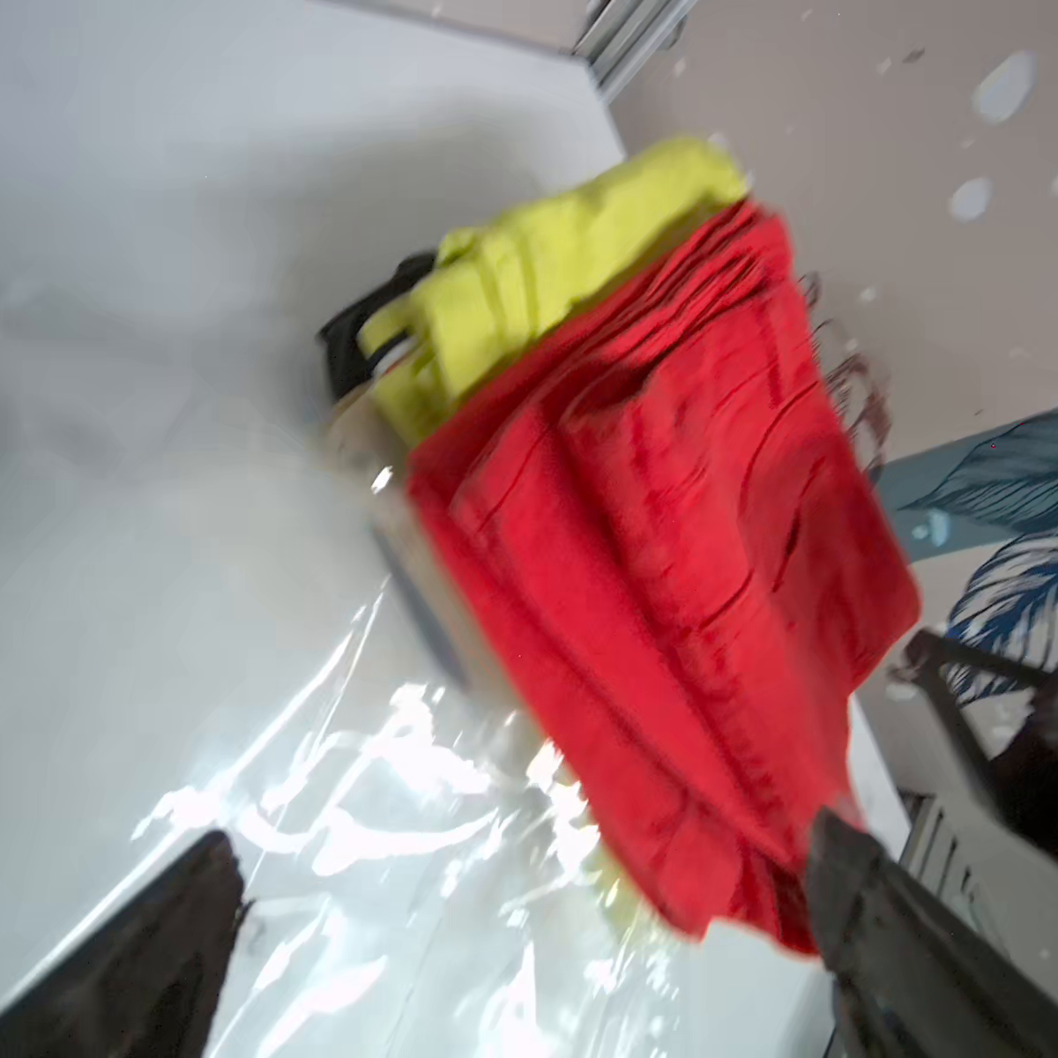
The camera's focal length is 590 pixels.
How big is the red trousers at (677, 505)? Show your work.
Physical span ~ 24.9 cm
Endpoints: (571, 321), (850, 803)
Span in the image = sqrt((850 - 571)**2 + (803 - 321)**2) = 557 px
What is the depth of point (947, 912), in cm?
7.5
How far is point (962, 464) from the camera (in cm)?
47.2
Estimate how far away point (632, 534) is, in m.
0.189
